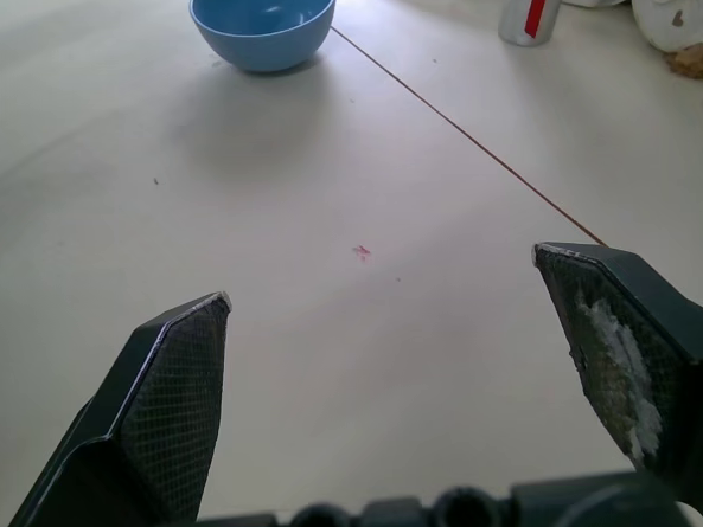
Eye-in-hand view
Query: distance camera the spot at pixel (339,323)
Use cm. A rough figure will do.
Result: 27
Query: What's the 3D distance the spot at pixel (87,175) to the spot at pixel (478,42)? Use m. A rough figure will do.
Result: 0.37
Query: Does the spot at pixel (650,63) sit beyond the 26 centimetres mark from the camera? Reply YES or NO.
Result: YES
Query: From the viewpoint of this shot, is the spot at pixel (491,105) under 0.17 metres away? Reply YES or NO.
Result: NO
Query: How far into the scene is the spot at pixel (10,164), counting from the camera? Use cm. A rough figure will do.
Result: 37
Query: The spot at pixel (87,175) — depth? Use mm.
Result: 357
